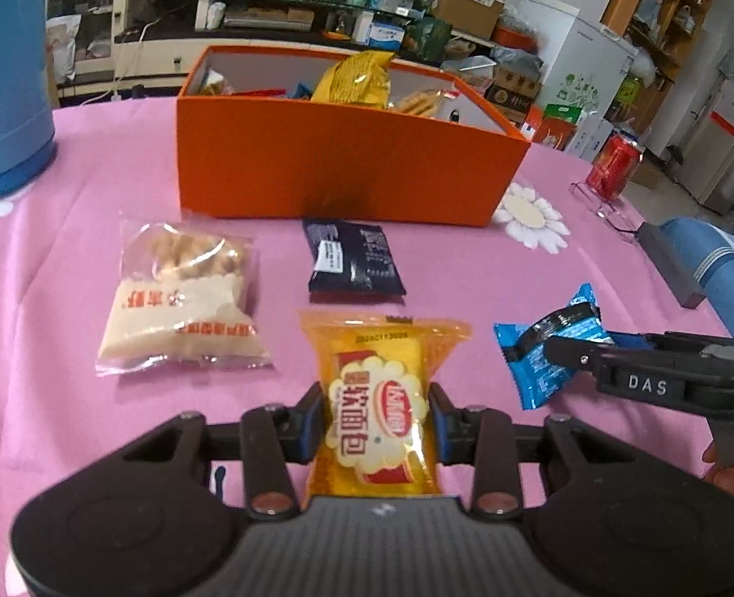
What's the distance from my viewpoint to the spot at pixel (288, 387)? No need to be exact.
207mm
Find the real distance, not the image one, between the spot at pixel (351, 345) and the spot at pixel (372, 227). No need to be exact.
182mm
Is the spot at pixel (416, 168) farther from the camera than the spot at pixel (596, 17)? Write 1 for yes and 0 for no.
0
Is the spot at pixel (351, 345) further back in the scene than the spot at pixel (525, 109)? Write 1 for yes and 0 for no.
0
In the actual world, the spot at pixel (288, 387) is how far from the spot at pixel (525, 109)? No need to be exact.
1893mm
